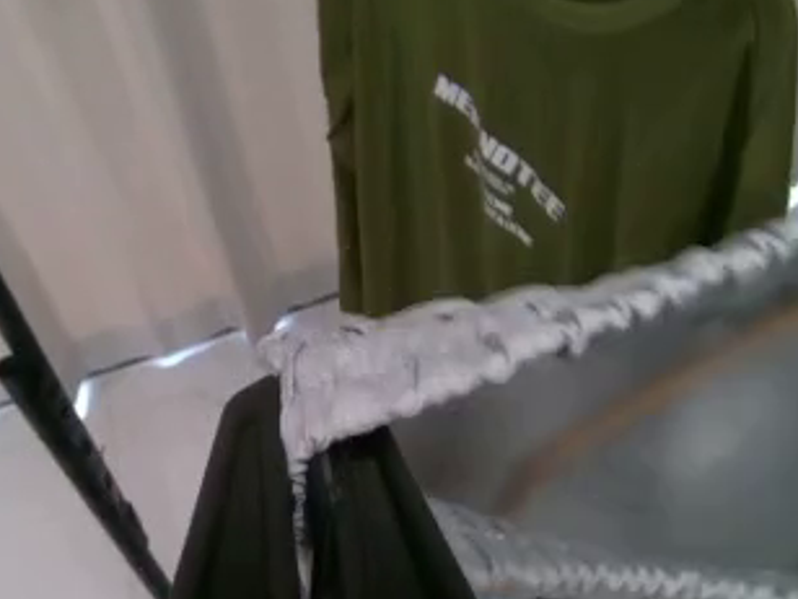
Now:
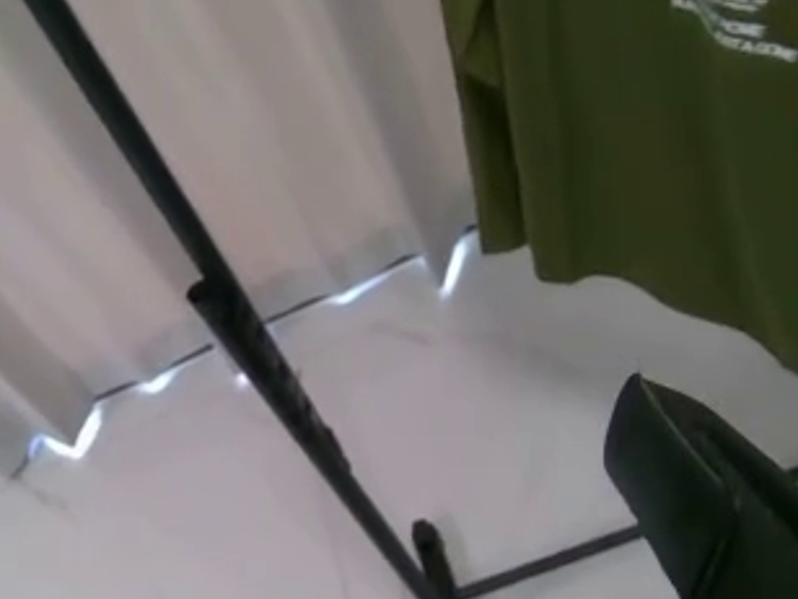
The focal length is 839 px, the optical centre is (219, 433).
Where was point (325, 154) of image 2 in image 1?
[161, 224]
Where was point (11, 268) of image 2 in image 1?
out of view
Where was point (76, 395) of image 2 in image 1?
out of view
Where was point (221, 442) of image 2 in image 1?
[32, 492]
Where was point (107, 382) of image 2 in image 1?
out of view
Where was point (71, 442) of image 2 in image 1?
out of view
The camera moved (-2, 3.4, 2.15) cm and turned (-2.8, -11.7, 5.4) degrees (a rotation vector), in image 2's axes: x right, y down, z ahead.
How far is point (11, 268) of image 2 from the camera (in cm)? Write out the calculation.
Same point in image 1: out of view, so can't triangulate
Depth ~ 146.7 cm
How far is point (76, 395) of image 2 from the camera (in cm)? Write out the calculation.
Same point in image 1: out of view, so can't triangulate
Depth ~ 171.5 cm
